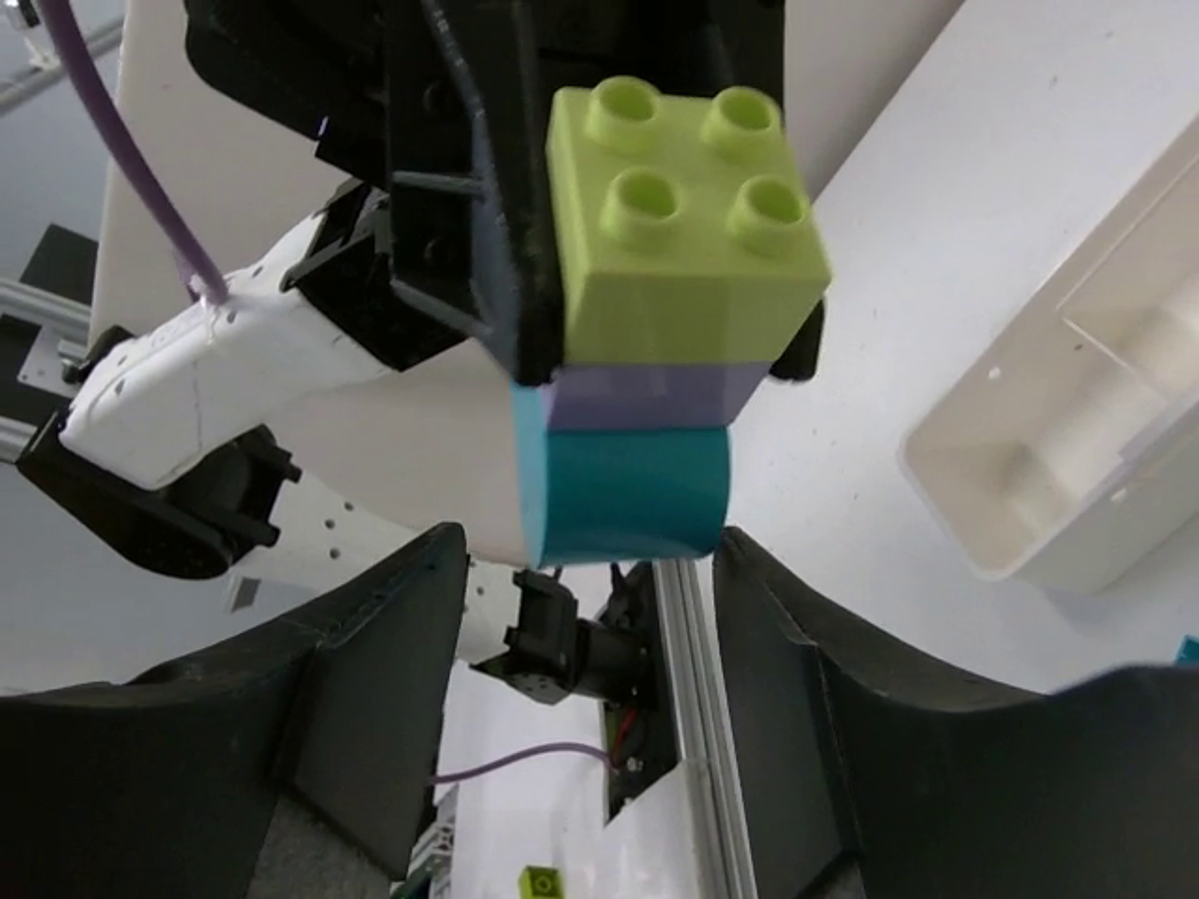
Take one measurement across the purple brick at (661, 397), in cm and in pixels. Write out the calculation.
Physical span: about 3.2 cm
Opposite edges: (542, 397), (748, 397)
Span in pixels = 748 - 542 = 206 px
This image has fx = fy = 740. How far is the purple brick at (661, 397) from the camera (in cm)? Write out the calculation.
Distance from the camera = focal length * physical span / span in pixels = 740 * 3.2 / 206 = 11.5 cm
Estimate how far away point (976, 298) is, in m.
0.435
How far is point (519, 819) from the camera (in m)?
0.759
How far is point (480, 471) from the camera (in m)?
0.863
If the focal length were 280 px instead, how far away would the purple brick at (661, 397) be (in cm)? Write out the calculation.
Distance from the camera = focal length * physical span / span in pixels = 280 * 3.2 / 206 = 4.3 cm
